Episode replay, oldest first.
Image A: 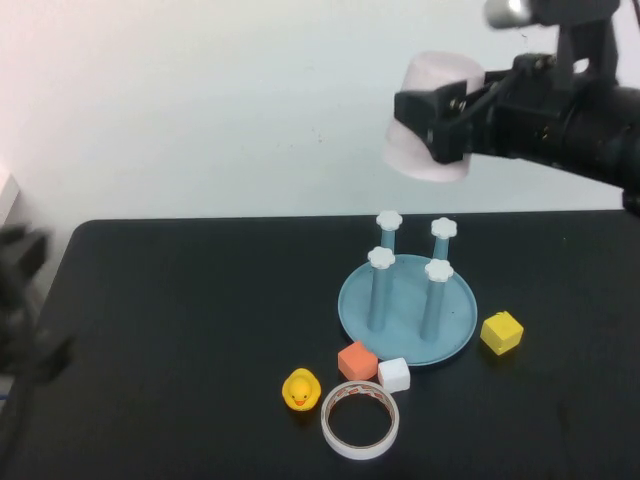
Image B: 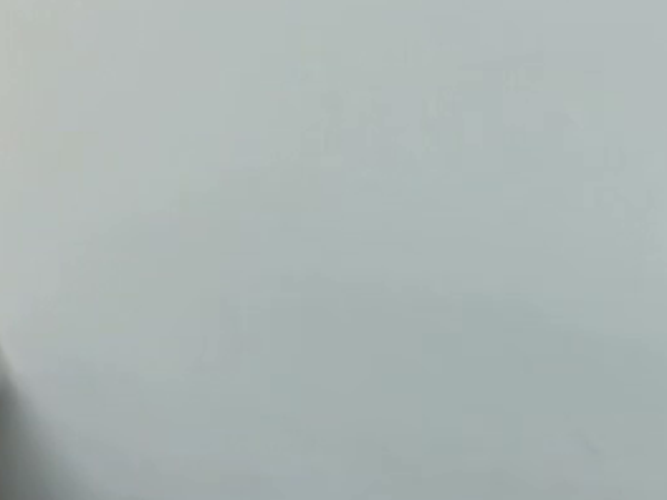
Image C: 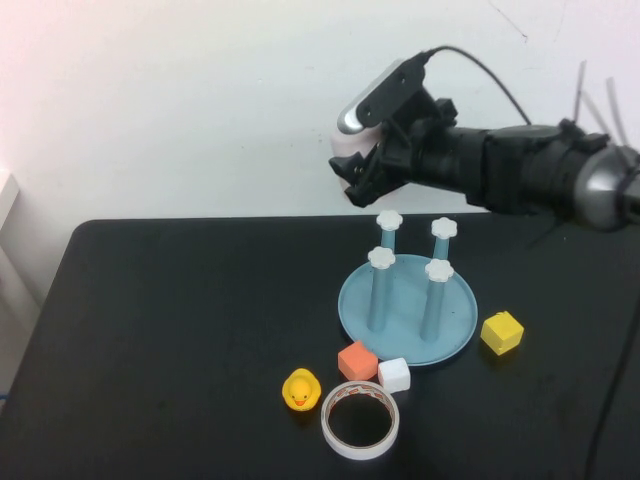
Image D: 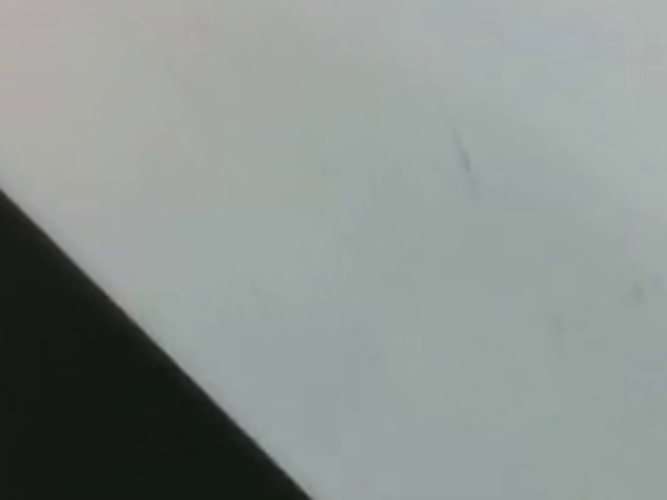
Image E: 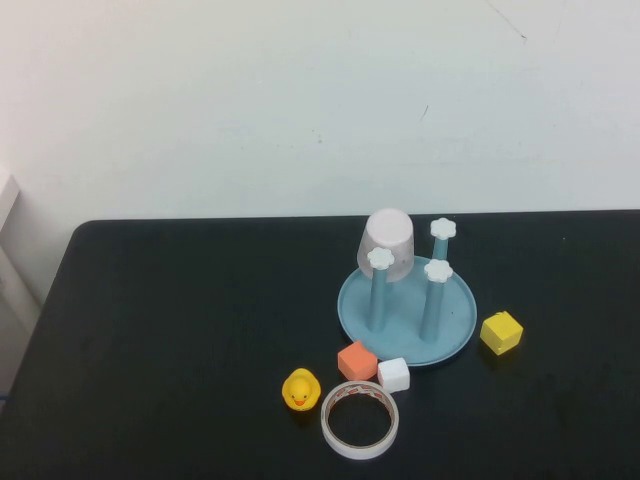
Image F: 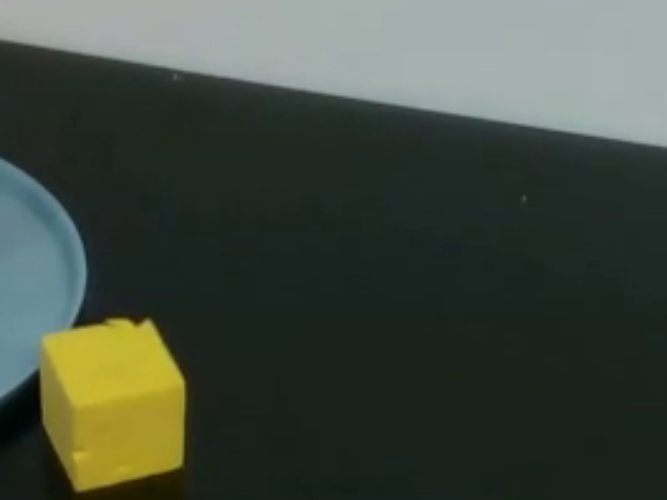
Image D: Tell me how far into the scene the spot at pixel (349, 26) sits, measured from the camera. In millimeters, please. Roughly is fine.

327 millimeters.

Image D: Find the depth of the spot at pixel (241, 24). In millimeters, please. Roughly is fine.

350 millimeters.

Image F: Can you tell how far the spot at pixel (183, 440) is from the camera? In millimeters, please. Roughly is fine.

387 millimeters.

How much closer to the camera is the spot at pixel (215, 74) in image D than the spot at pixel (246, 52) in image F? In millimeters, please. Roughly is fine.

193 millimeters.

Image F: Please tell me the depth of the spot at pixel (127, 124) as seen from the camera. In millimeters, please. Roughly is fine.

510 millimeters.

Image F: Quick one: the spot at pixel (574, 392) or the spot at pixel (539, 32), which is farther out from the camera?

The spot at pixel (539, 32).

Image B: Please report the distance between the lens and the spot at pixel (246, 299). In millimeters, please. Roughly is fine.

574 millimeters.

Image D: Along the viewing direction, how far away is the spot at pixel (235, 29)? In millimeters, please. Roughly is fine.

352 millimeters.

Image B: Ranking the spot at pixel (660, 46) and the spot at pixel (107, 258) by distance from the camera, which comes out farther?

The spot at pixel (107, 258).

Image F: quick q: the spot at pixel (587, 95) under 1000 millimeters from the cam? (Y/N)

Y.

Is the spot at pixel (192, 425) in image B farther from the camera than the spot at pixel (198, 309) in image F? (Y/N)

Y.

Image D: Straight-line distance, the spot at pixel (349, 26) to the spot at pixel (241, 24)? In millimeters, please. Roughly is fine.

33 millimeters.

